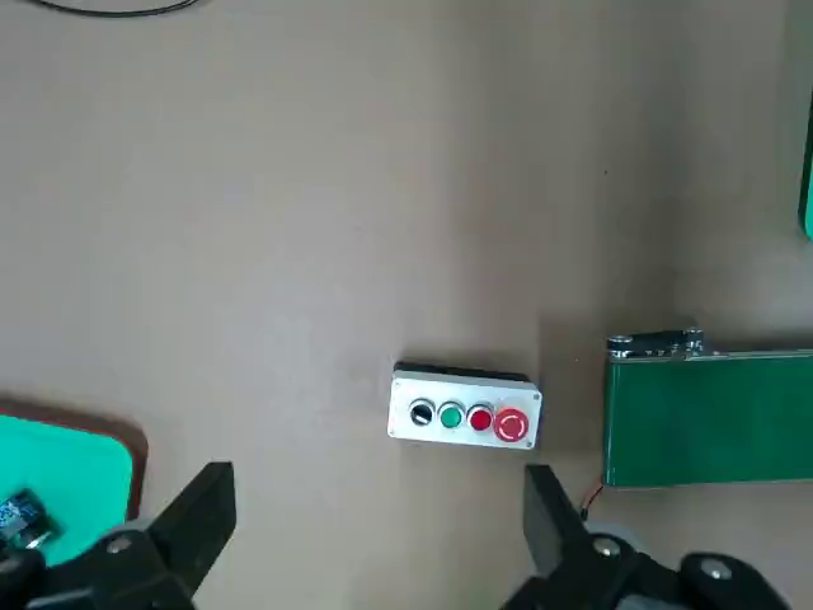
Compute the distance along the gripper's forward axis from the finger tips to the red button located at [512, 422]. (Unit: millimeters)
375 millimeters
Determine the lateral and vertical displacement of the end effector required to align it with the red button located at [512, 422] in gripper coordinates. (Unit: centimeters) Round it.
12 centimeters to the right, then 12 centimeters down
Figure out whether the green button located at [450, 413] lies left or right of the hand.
right
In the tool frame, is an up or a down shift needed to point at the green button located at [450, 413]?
down
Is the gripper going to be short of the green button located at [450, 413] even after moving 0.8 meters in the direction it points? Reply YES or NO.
NO
